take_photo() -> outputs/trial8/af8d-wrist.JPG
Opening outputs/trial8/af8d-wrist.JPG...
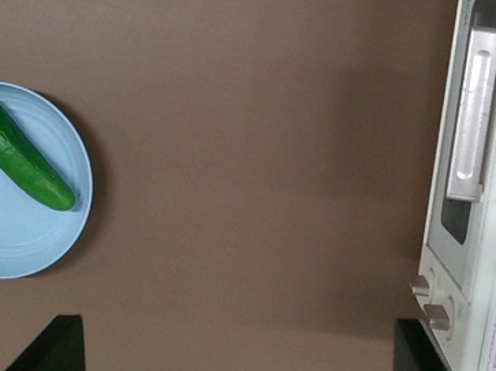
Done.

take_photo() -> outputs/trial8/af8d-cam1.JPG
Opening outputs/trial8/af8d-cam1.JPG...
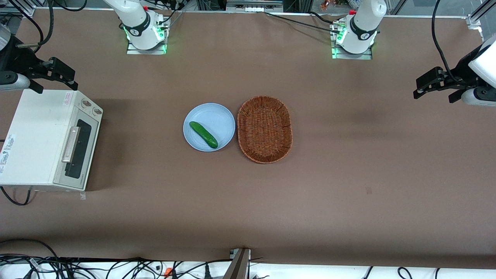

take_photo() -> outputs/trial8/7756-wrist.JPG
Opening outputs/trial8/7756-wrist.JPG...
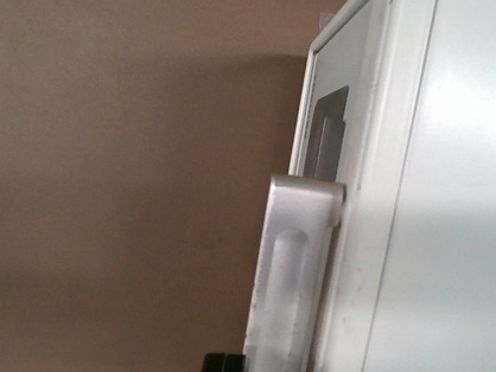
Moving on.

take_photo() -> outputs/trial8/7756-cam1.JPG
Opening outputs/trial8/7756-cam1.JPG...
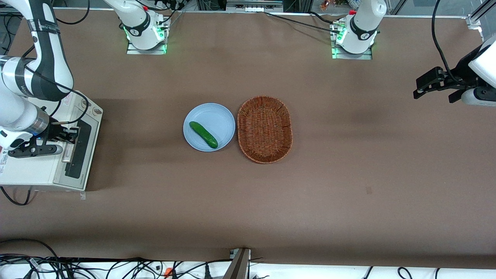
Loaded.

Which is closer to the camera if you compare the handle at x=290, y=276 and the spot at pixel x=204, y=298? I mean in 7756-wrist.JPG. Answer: The nearer one is the handle at x=290, y=276.
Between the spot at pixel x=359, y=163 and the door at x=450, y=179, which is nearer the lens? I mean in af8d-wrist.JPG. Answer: The door at x=450, y=179 is closer.
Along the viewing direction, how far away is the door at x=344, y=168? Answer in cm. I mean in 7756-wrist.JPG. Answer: It's about 16.5cm away.
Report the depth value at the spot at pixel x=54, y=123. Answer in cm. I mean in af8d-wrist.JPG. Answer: About 60.3cm.
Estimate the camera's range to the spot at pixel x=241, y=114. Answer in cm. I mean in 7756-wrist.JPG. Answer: The depth is 34.7cm.
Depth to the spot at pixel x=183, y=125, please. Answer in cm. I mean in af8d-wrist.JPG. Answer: 60.2cm or so.
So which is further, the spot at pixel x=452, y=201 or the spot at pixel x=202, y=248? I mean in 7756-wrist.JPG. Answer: It's the spot at pixel x=202, y=248.
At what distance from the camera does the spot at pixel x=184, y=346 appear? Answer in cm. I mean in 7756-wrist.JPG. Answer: Depth: 36.0cm.
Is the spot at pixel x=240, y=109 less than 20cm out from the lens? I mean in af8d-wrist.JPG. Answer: No
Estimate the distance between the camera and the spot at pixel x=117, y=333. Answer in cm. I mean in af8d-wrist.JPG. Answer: Somewhere near 65.4cm.
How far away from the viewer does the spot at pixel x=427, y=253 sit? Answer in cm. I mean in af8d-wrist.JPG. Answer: Its depth is about 56.1cm.
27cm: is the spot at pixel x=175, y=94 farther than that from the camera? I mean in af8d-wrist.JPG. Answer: Yes
